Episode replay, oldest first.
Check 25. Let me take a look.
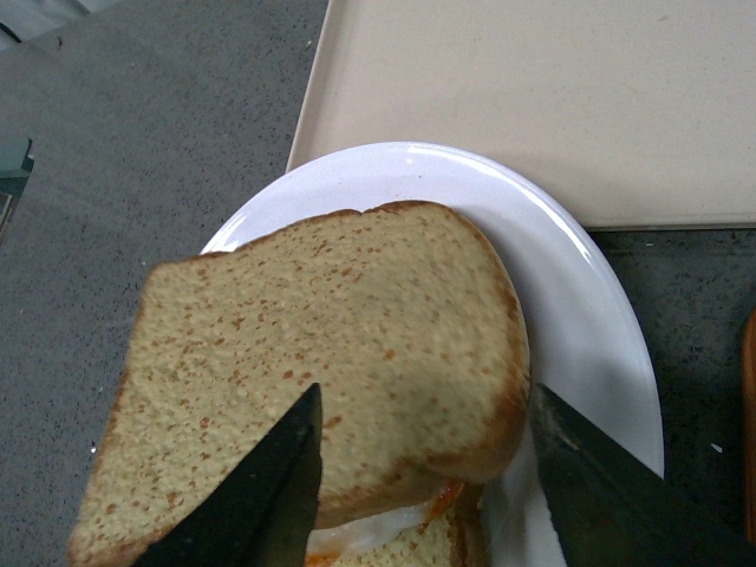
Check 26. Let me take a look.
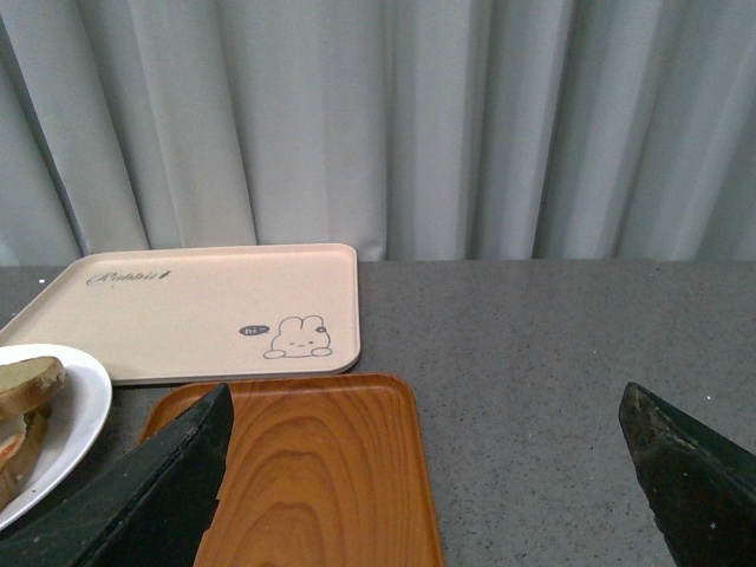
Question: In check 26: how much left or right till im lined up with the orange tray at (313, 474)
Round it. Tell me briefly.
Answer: 6 centimetres left, more or less.

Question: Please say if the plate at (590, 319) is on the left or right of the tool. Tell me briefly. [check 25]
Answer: Easy: right.

